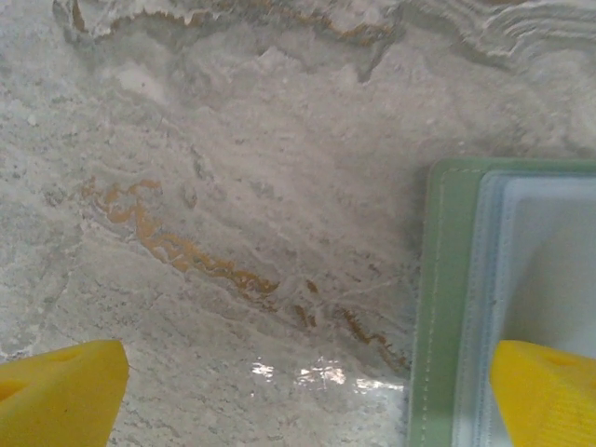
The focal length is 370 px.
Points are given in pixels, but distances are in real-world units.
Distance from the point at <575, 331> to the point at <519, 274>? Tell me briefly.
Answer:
~2.1 centimetres
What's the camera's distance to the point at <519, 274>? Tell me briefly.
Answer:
It's 9.8 centimetres away.
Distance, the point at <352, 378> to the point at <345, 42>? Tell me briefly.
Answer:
It's about 10.1 centimetres.
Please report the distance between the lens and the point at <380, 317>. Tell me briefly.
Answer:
About 11.0 centimetres from the camera.
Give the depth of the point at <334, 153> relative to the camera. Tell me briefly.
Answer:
Its depth is about 10.8 centimetres.
